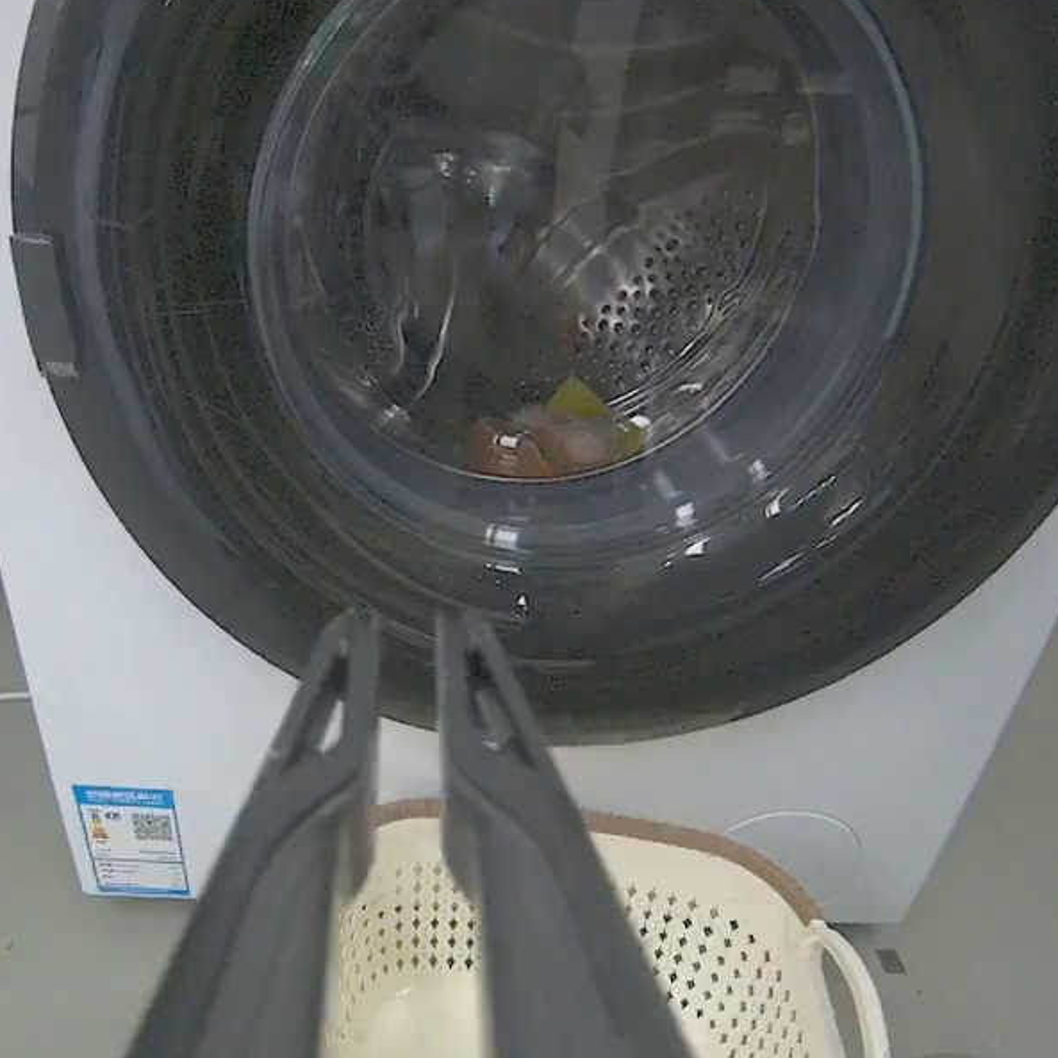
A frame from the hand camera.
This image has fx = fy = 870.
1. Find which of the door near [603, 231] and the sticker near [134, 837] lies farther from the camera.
The sticker is deeper.
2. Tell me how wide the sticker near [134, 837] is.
Roughly 0.069 m.
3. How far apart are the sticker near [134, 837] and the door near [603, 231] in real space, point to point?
Best guess: 0.492 m.
